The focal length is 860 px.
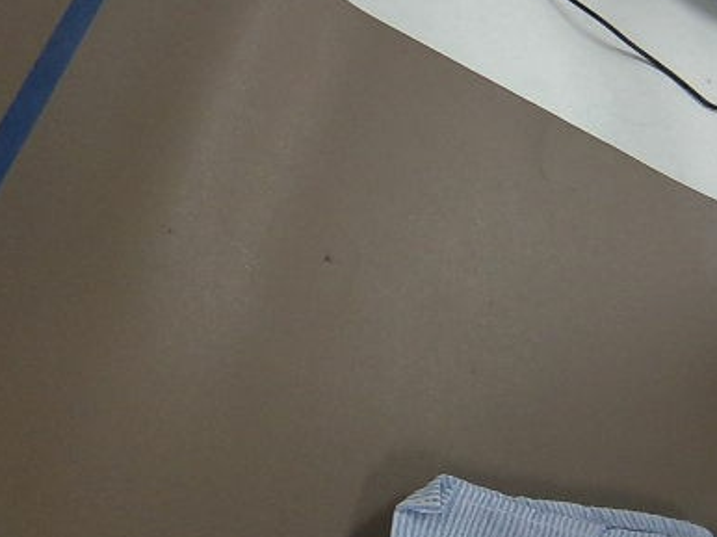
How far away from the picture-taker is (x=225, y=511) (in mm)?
283

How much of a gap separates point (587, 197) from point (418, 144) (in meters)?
0.09

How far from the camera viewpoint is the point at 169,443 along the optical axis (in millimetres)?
282

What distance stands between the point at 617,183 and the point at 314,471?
20.2cm

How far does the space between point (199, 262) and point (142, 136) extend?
0.05 m

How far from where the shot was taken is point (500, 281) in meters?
0.36

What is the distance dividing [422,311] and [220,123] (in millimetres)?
106

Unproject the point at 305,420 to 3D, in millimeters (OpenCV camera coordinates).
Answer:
(-18, 53, 304)

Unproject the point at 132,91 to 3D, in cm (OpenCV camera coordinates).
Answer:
(-8.3, -6.5, 31.5)

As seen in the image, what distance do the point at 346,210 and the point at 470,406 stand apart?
89 millimetres

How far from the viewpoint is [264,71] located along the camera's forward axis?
0.34 metres

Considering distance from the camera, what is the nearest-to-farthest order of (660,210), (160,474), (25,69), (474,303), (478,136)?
1. (160,474)
2. (25,69)
3. (474,303)
4. (478,136)
5. (660,210)

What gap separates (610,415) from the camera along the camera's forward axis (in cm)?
35.9

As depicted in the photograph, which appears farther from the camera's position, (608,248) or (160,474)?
(608,248)

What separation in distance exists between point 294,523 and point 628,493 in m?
0.14

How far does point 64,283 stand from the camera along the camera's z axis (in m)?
0.28

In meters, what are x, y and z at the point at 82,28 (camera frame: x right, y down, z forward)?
(-0.102, -0.089, 0.314)

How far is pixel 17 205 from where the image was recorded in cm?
28.5

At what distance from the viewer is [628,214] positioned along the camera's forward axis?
0.40 meters

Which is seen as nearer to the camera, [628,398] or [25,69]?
[25,69]

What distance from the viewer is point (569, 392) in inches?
13.93

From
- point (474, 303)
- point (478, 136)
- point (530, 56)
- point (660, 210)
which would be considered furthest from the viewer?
point (530, 56)

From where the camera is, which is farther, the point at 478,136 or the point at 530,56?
the point at 530,56
